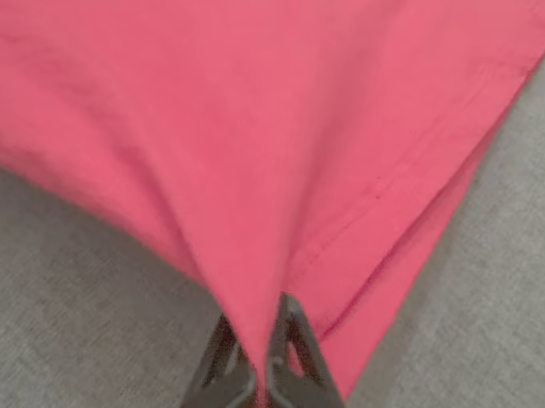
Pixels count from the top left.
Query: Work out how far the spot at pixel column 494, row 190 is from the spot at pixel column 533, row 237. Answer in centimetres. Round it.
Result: 2cm
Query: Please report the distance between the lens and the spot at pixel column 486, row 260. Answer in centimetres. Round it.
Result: 17cm
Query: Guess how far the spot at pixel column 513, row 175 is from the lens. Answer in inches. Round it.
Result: 8in
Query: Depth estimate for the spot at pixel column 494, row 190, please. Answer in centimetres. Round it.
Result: 19cm
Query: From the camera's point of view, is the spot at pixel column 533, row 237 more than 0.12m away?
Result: Yes
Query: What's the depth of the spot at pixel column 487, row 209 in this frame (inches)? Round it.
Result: 7in
